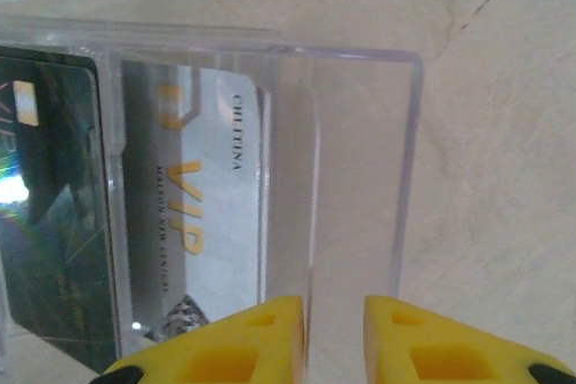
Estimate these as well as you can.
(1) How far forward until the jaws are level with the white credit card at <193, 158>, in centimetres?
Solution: 3.2 centimetres.
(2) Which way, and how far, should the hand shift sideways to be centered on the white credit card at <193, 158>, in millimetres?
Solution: Left: 35 millimetres.
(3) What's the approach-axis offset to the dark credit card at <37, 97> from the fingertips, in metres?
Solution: 0.037 metres.
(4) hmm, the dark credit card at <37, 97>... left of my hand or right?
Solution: Left.
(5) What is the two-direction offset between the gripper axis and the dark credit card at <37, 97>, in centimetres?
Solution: Left: 7.3 centimetres and up: 3.6 centimetres.
